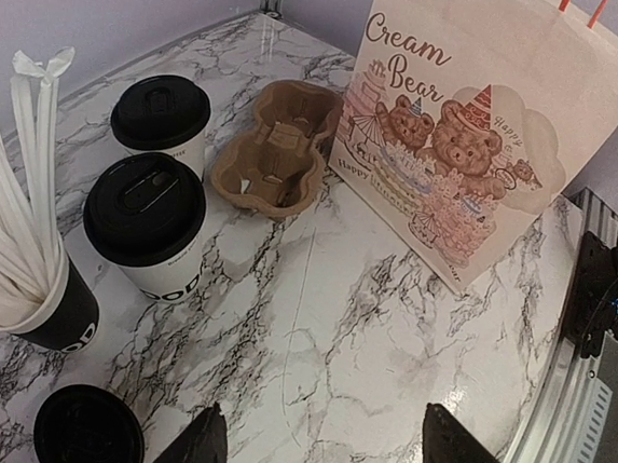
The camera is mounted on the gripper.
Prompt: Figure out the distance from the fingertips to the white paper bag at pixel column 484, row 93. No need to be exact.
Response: 24 cm

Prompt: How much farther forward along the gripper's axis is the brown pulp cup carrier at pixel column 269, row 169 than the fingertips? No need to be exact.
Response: 33 cm

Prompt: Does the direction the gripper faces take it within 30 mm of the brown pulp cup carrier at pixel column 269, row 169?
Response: no

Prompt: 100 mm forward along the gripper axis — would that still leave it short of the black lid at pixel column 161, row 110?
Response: yes

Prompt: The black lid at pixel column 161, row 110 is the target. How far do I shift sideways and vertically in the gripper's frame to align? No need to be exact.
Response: 13 cm left, then 7 cm up

